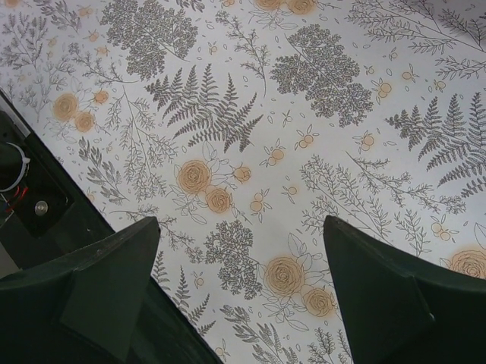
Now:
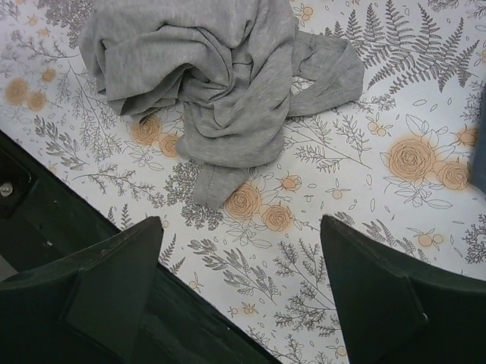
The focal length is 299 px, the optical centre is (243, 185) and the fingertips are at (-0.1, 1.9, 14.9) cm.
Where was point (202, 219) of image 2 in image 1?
[239, 285]
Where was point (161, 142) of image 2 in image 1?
[208, 194]
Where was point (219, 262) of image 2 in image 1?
[251, 335]
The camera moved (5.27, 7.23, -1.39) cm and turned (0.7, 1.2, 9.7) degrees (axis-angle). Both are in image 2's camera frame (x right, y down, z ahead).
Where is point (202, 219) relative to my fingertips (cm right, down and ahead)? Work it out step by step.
Match in image 1: (239, 285)
Lens distortion: small
Corrected for the turn = (239, 285) rotated by (-0.7, -1.2, -9.7) degrees = (250, 289)
Parallax in y = 289 − 219 = 70 px
Pixels from centre = 289 − 185 = 104 px
Depth = (focal length × move down − pixels from centre × move ahead) ÷ parallax = (299 × 7.23 − 104 × (-1.39)) ÷ 70 = (2161.77 − (-144.56)) ÷ 70 = 2306.33 ÷ 70 = 32.9 cm
Right of the camera = (x − centre x) × depth ÷ focal length = (202 − 243) × 32.9 ÷ 299 = -4.5 cm
Down from the camera = (y − centre y) × depth ÷ focal length = (219 − 185) × 32.9 ÷ 299 = 3.7 cm
From the fingertips = (right, down, depth) − fingertips = (-4.5, 3.7, 32.9) − (-0.1, 1.9, 14.9) = (-4.4, 1.8, 18.0) cm
If I closed now, would that point be between the fingertips? no
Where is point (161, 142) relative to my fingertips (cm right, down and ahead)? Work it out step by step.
Match in image 1: (208, 194)
Lens distortion: small
Corrected for the turn = (208, 194) rotated by (-0.7, -1.2, -9.7) degrees = (204, 204)
Parallax in y = 204 − 142 = 62 px
Pixels from centre = 204 − 185 = 19 px
Depth = (focal length × move down − pixels from centre × move ahead) ÷ parallax = (299 × 7.23 − 19 × (-1.39)) ÷ 62 = (2161.77 − (-26.41)) ÷ 62 = 2188.18 ÷ 62 = 35.3 cm
Right of the camera = (x − centre x) × depth ÷ focal length = (161 − 243) × 35.3 ÷ 299 = -9.7 cm
Down from the camera = (y − centre y) × depth ÷ focal length = (142 − 185) × 35.3 ÷ 299 = -5.1 cm
From the fingertips = (right, down, depth) − fingertips = (-9.7, -5.1, 35.3) − (-0.1, 1.9, 14.9) = (-9.6, -7.0, 20.4) cm
If I closed now, would that point be between the fingertips? no
